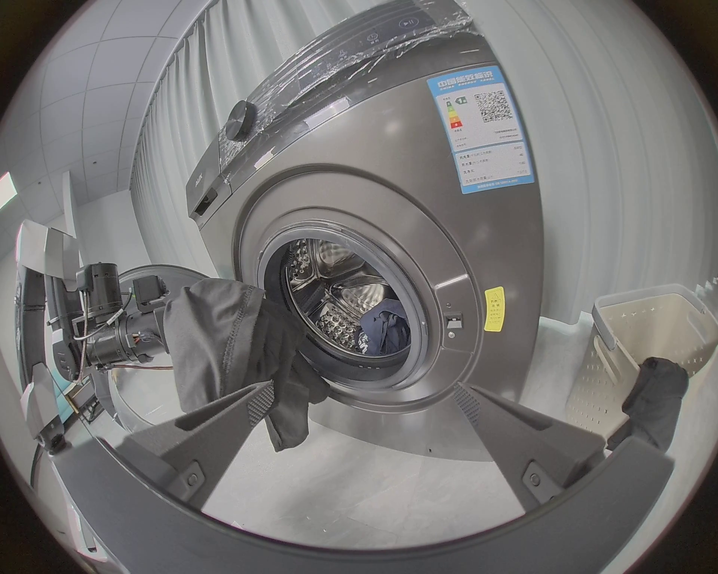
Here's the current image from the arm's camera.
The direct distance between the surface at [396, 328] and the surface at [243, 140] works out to 46.5 cm.
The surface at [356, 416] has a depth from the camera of 42.2 cm.
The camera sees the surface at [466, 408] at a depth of 8.2 cm.
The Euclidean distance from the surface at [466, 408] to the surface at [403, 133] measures 21.1 cm.
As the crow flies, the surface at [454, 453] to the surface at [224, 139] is 78.9 cm.
